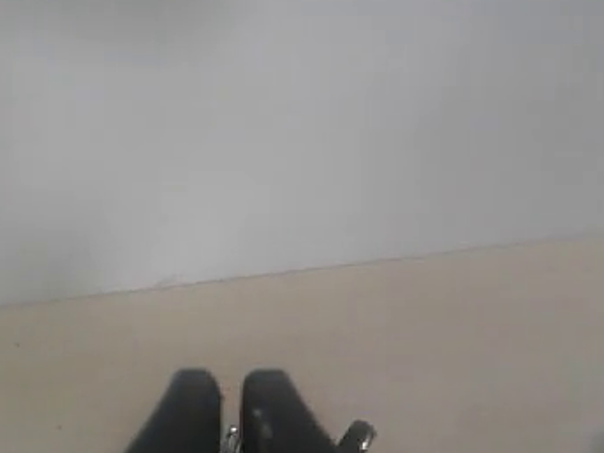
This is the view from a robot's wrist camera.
the spot at (x=485, y=25) distance to camera ... 762 mm
the spot at (x=111, y=379) camera distance ... 617 mm
distance camera to the spot at (x=87, y=237) ... 677 mm
depth excess of the spot at (x=377, y=233) over the spot at (x=395, y=427) ... 209 mm
Distance (the spot at (x=111, y=379), the spot at (x=377, y=233)) ... 333 mm
the spot at (x=552, y=390) camera range ... 738 mm
